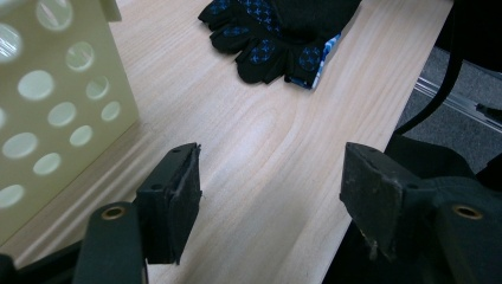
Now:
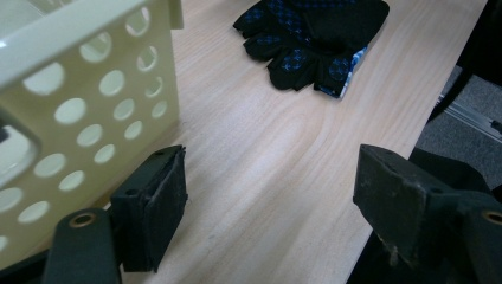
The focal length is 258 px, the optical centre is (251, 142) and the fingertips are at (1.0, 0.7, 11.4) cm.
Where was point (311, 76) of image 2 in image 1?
[281, 68]
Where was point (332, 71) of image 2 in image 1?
[302, 61]
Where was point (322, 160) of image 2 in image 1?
[294, 156]
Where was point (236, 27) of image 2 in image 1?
[201, 19]
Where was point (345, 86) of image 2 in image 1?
[317, 77]
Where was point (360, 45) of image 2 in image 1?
[332, 32]
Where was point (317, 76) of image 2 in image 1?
[288, 67]
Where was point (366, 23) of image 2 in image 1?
[338, 8]
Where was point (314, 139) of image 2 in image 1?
[286, 133]
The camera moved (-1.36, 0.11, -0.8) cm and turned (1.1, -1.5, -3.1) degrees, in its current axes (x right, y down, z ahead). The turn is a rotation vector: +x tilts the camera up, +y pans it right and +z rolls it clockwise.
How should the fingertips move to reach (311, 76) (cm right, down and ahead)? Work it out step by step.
Same point in image 1: (281, 68)
Lens distortion: small
With the camera's turn undone = (281, 68) rotated by (-1.1, 1.5, 3.1) degrees = (292, 75)
Disparity in x = 292 − 311 = -19 px
Pixels from centre = 292 − 251 = 41 px
Depth = (focal length × move right − pixels from centre × move ahead) / disparity = (258 × (-1.36) − 41 × (-0.8)) / (-19) = (-350.88 − (-32.8)) / (-19) = -318.08 / (-19) = 16.7 cm
Right of the camera = (x − centre x) × depth / focal length = (311 − 251) × 16.7 / 258 = 3.9 cm
Down from the camera = (y − centre y) × depth / focal length = (76 − 142) × 16.7 / 258 = -4.3 cm
From the fingertips = (right, down, depth) − fingertips = (3.9, -4.3, 16.7) − (1.0, 0.7, 11.4) = (2.9, -5.0, 5.3) cm
If I closed now, would that point be between the fingertips? no
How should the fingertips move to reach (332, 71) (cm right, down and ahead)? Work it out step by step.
Same point in image 1: (302, 61)
Lens distortion: small
With the camera's turn undone = (302, 61) rotated by (-1.1, 1.5, 3.1) degrees = (313, 69)
Disparity in x = 313 − 332 = -19 px
Pixels from centre = 313 − 251 = 62 px
Depth = (focal length × move right − pixels from centre × move ahead) / disparity = (258 × (-1.36) − 62 × (-0.8)) / (-19) = (-350.88 − (-49.6)) / (-19) = -301.28 / (-19) = 15.9 cm
Right of the camera = (x − centre x) × depth / focal length = (332 − 251) × 15.9 / 258 = 5.0 cm
Down from the camera = (y − centre y) × depth / focal length = (71 − 142) × 15.9 / 258 = -4.4 cm
From the fingertips = (right, down, depth) − fingertips = (5.0, -4.4, 15.9) − (1.0, 0.7, 11.4) = (4.0, -5.1, 4.5) cm
If I closed now, would that point be between the fingertips? no
